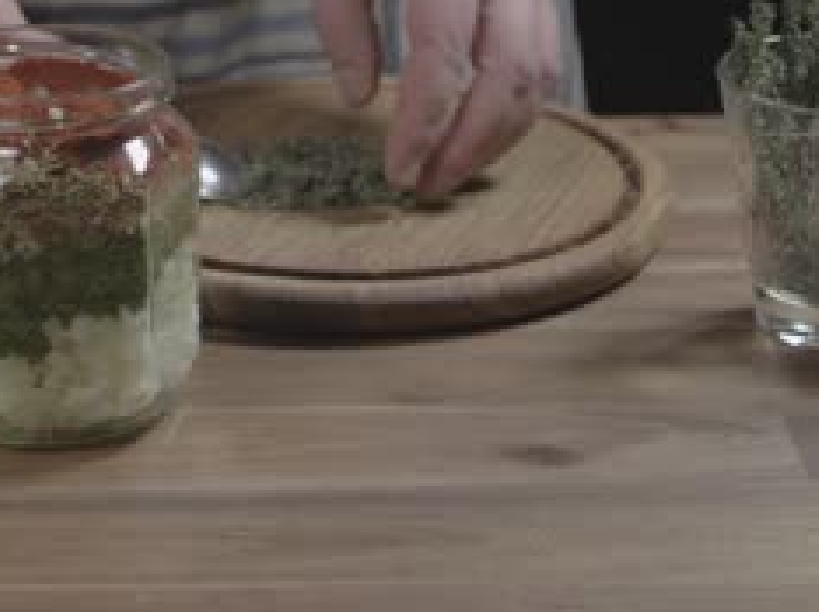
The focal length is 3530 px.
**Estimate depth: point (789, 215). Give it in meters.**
1.24 m.

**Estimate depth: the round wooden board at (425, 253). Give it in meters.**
1.31 m.

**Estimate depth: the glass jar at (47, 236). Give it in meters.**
1.16 m.

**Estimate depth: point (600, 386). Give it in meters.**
1.24 m.

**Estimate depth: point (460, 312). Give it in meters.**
1.28 m.

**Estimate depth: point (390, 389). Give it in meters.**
1.24 m.

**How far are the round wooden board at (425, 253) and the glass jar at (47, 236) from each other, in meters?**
0.20 m.

